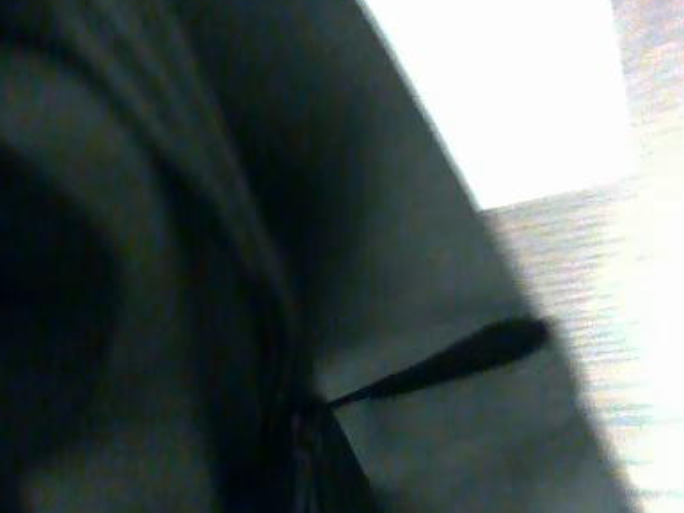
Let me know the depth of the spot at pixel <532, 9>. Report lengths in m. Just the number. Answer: 0.089
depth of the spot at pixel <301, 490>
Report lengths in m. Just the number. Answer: 0.069
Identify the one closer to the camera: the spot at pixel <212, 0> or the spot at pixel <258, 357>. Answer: spot at pixel <212, 0>
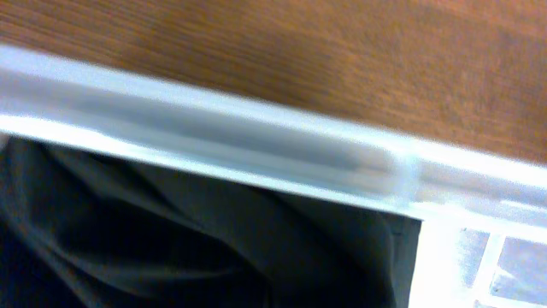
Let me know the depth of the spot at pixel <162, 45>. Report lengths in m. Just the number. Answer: 0.161
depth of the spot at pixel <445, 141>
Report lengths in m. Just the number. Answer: 0.172
